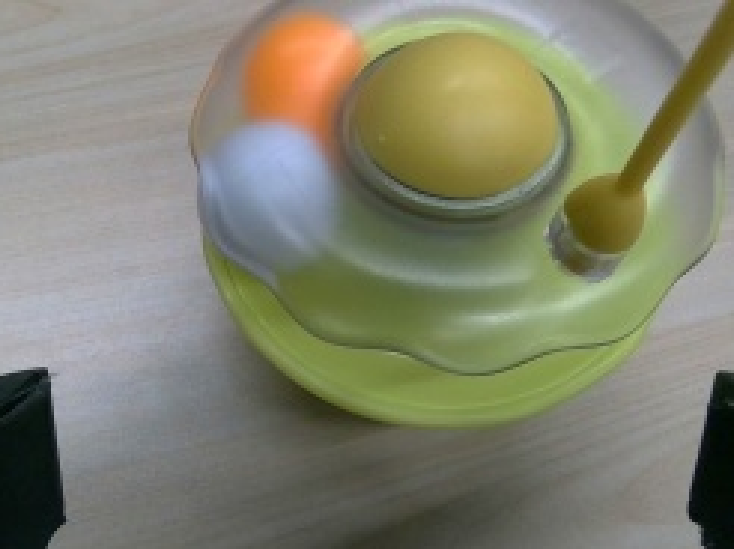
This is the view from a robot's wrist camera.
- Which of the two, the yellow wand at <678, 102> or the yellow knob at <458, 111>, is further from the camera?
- Probably the yellow knob.
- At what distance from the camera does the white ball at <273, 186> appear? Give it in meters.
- Approximately 0.100 meters.
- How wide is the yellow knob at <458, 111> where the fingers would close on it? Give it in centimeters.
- It's about 2.8 centimeters across.
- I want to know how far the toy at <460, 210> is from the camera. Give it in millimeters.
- Roughly 95 millimeters from the viewpoint.
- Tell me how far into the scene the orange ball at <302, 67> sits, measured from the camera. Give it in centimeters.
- I'd estimate 10.7 centimeters.
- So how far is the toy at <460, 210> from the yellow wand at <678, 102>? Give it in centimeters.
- Around 3.3 centimeters.
